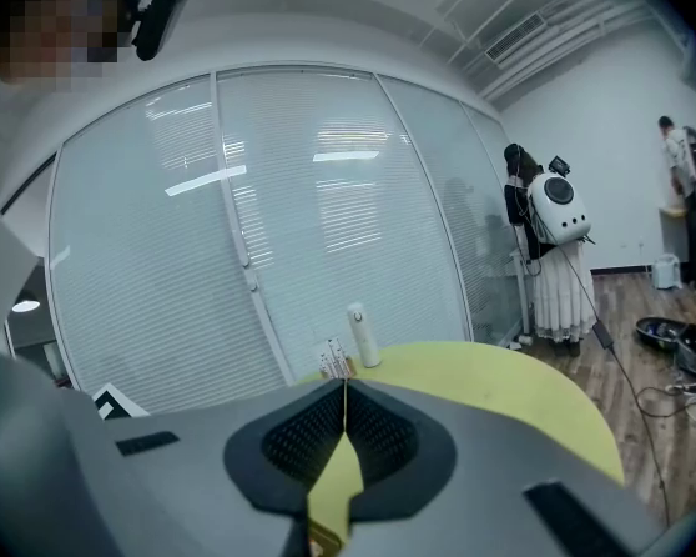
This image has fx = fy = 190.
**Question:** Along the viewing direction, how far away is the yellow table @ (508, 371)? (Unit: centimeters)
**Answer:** Around 30.9 cm.

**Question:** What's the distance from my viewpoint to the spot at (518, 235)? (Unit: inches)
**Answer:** 50.7 in.

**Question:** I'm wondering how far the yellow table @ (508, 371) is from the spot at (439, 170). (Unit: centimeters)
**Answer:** My estimate is 116.2 cm.

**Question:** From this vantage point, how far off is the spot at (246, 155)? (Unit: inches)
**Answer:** It's roughly 25.4 in from the lens.

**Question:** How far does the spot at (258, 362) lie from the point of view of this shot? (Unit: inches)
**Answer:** That's 24.2 in.

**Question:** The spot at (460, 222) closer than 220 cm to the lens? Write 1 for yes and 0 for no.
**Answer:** 1

